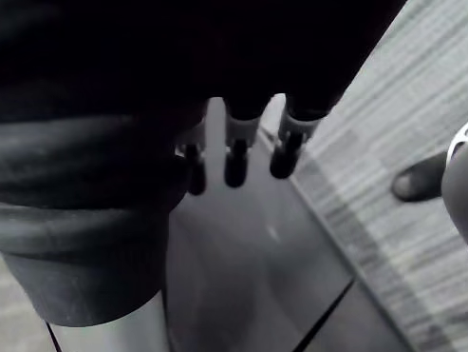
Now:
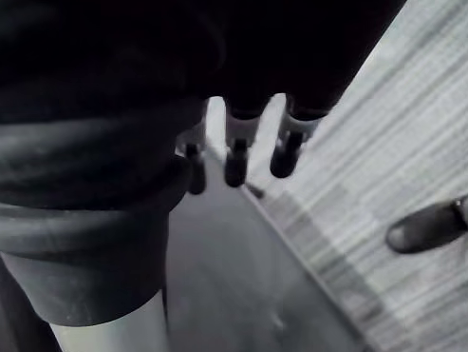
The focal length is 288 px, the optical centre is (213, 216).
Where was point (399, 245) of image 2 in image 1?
[403, 194]
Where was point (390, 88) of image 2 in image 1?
[415, 26]
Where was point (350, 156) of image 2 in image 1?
[365, 100]
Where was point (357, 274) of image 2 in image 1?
[358, 222]
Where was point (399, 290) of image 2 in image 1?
[397, 238]
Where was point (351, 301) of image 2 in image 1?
[350, 247]
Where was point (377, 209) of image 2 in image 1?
[386, 157]
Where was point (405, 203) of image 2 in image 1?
[416, 150]
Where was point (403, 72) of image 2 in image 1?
[431, 9]
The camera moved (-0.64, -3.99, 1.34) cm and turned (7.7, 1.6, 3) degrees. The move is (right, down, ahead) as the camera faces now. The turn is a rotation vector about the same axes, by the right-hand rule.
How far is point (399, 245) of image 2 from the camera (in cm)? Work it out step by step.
Same point in image 1: (403, 194)
Lens distortion: small
Corrected for the turn = (403, 194) rotated by (-7.7, -1.6, -3) degrees = (391, 223)
Parallax in y = 223 - 245 = -22 px
Pixels from centre = 223 - 216 = 7 px
Depth = (focal length × move down - pixels from centre × move ahead) / parallax = (288 × (-3.99) - 7 × 1.34) / (-22) = (-1149.12 - 9.38) / (-22) = -1158.5 / (-22) = 52.7 cm
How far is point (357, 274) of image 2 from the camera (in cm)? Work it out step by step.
Same point in image 1: (358, 222)
Lens distortion: small
Corrected for the turn = (358, 222) rotated by (-7.7, -1.6, -3) degrees = (351, 253)
Parallax in y = 253 - 274 = -21 px
Pixels from centre = 253 - 216 = 37 px
Depth = (focal length × move down - pixels from centre × move ahead) / parallax = (288 × (-3.99) - 37 × 1.34) / (-21) = (-1149.12 - 49.58) / (-21) = -1198.7 / (-21) = 57.1 cm
